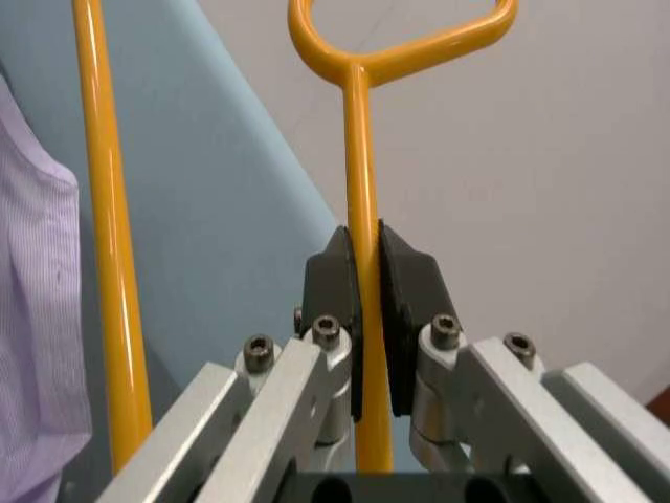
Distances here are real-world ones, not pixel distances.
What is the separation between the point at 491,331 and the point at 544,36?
1.443 ft

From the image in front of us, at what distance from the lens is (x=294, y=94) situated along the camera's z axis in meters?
0.75

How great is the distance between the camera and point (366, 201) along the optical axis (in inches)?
5.35

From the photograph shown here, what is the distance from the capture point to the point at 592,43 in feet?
2.07

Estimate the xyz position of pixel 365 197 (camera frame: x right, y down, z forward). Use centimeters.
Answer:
(1.4, -1.7, 13.6)

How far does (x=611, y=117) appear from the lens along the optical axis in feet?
2.04

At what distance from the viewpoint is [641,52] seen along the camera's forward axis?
61.3 cm

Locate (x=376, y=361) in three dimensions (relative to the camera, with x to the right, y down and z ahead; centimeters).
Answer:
(1.6, 2.8, 12.1)

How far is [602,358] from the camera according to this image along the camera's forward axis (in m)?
0.62

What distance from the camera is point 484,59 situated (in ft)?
2.20

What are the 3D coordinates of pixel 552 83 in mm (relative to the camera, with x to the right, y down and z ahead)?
(422, -245, 644)

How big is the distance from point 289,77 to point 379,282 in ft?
2.31

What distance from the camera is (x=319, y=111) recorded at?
0.74 metres

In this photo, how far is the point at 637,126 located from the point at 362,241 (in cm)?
74.8

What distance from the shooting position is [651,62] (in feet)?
2.00
